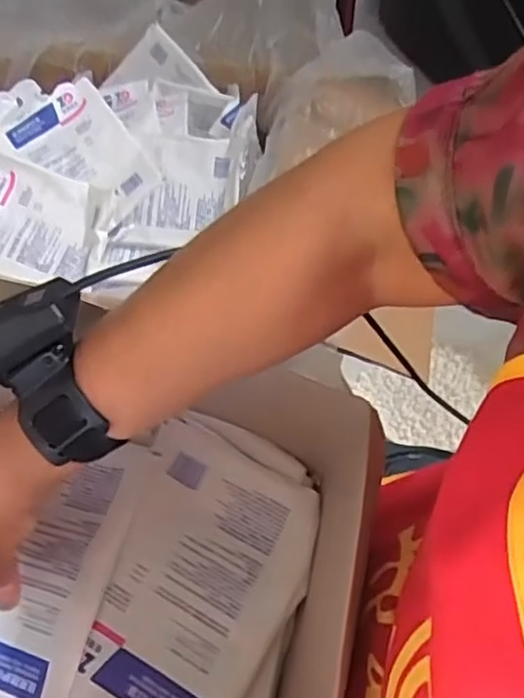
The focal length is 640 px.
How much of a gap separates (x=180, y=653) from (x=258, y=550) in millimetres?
75

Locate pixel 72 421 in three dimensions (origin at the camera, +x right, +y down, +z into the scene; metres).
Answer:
(-0.092, 0.035, 0.309)

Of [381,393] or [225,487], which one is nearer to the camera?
[225,487]

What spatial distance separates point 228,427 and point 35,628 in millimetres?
171

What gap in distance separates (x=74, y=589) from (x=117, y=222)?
416 millimetres

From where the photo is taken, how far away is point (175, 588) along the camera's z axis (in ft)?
1.302

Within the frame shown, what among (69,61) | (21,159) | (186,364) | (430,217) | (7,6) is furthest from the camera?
(69,61)

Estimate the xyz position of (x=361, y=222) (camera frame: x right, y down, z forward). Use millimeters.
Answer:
(40, -51, 260)

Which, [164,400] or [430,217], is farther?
[164,400]

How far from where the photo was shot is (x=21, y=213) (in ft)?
2.222

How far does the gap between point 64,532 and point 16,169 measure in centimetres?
42.9

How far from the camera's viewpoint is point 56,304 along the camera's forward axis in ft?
1.007

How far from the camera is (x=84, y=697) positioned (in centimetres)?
36.4

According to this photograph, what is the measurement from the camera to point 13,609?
1.321ft

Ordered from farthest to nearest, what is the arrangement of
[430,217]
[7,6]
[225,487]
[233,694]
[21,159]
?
1. [7,6]
2. [21,159]
3. [225,487]
4. [233,694]
5. [430,217]

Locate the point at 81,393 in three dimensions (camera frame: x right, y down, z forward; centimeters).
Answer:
(-8.8, 2.1, 30.9)

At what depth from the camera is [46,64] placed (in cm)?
89.3

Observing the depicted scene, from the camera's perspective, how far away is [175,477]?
44.0cm

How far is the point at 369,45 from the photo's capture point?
2.429 ft

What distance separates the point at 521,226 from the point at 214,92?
71.2cm

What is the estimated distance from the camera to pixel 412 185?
0.241 meters

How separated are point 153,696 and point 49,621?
78mm

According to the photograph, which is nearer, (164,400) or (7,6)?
(164,400)
